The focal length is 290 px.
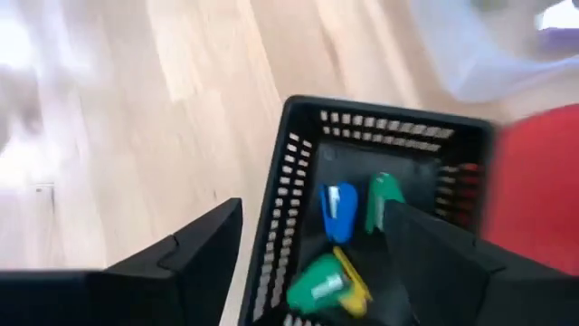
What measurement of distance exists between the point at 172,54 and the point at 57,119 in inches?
5.44

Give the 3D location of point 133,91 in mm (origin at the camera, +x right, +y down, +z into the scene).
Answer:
(-143, -64, 269)

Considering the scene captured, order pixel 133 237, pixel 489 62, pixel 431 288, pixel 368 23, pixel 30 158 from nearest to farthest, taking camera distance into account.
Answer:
1. pixel 431 288
2. pixel 489 62
3. pixel 368 23
4. pixel 133 237
5. pixel 30 158

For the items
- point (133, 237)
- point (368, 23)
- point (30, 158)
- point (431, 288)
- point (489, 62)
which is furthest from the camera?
point (30, 158)

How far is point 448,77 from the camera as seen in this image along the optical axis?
0.666 feet

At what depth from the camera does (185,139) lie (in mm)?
250

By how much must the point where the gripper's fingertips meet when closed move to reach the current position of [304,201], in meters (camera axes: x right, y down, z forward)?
(0.001, 0.010, 0.102)

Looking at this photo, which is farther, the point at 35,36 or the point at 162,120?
the point at 35,36

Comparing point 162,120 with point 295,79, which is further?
point 162,120

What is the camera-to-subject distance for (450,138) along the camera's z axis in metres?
0.17

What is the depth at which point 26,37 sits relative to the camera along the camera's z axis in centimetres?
31.2

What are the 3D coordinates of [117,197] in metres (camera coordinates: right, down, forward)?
(-0.153, 0.032, 0.261)

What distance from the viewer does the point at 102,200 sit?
0.26 meters

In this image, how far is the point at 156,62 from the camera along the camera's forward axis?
10.49 inches

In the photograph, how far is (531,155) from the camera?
163 mm

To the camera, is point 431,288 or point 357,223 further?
point 357,223

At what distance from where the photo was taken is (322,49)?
229mm

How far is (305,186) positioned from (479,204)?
0.343 ft

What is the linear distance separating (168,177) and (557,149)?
0.874 feet

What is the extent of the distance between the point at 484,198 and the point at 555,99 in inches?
3.86

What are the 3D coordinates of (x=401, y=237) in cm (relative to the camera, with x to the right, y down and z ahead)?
(3.5, 2.4, 9.2)

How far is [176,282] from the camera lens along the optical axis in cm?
5.6

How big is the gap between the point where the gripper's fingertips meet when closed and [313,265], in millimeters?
86

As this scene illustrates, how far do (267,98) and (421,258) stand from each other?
0.594ft

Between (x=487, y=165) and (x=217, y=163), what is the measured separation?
18.4 cm

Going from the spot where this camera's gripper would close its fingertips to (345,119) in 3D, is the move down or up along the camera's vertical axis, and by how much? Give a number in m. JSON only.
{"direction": "up", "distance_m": 0.047}

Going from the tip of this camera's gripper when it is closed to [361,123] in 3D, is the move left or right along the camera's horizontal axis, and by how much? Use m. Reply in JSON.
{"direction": "right", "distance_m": 0.034}
